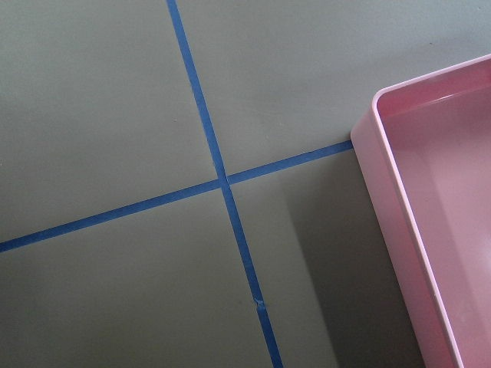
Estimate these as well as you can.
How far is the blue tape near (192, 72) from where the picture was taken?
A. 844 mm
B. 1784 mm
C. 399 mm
C.
